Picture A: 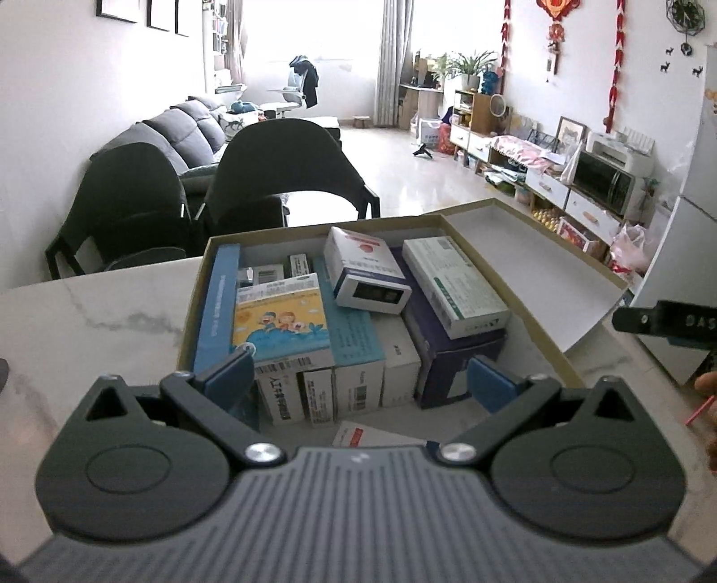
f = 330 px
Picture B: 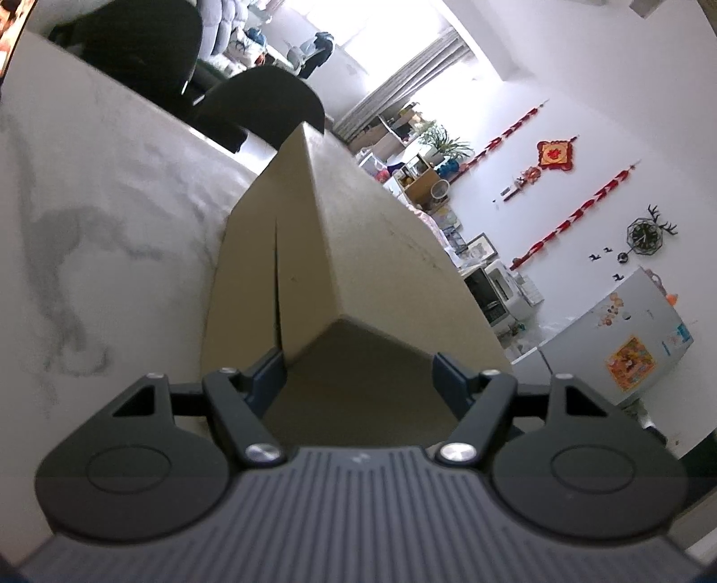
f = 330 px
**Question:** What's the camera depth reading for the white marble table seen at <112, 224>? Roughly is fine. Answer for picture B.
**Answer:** 0.24 m

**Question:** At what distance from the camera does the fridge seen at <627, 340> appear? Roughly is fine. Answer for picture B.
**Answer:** 1.14 m

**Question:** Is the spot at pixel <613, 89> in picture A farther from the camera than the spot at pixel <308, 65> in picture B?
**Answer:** no

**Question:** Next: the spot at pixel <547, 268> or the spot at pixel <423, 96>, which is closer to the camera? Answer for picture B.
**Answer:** the spot at pixel <547, 268>

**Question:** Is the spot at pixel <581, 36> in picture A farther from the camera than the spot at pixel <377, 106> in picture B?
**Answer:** no

